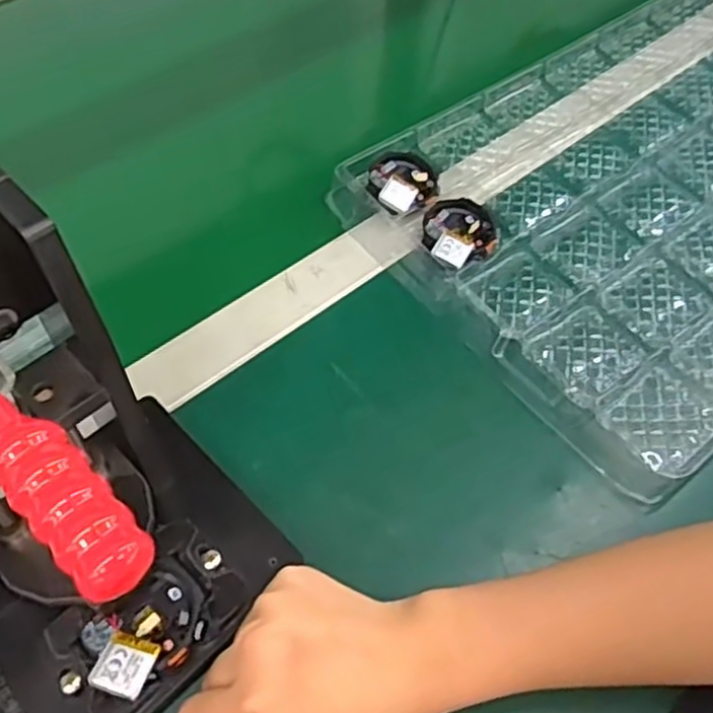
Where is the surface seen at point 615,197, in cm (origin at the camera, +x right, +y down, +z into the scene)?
(19.1, -11.8, 52.9)

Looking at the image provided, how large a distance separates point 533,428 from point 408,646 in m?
0.156

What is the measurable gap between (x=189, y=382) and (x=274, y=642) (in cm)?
17.2

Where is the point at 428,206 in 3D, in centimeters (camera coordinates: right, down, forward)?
(5.0, -10.5, 49.9)

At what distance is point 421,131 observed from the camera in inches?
21.38

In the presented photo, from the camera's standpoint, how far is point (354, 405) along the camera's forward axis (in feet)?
1.407

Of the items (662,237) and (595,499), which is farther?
(662,237)

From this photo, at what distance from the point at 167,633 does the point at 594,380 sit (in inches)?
10.84

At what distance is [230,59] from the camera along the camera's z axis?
3.675 ft

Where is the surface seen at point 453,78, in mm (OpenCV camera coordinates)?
(153, -432, 1113)

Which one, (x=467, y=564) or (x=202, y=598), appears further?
(x=467, y=564)

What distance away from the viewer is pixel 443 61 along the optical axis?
3.611 ft

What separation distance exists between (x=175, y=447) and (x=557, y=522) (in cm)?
20.8

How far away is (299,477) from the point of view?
40.1 cm

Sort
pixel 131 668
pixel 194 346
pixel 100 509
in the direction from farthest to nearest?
1. pixel 194 346
2. pixel 131 668
3. pixel 100 509

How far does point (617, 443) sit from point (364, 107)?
0.840 m

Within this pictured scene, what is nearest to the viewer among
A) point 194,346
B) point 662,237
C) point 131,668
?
point 131,668

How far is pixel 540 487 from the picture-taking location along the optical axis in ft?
1.337

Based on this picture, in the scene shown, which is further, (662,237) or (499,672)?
(662,237)

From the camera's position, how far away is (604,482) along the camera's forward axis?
0.408 metres

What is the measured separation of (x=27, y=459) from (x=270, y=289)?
29.0cm

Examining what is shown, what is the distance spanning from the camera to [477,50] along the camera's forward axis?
3.552ft

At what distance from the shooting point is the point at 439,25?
1066 millimetres
